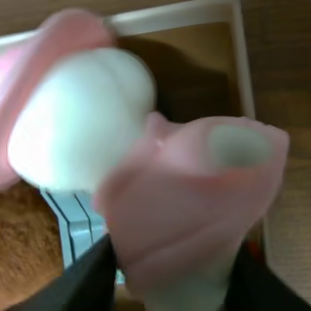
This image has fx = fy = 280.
To line up with the pink-and-white toy @ x=103, y=138, the gripper must shift left.
From the lens, the pink-and-white toy @ x=103, y=138 is about 8.9 centimetres away.
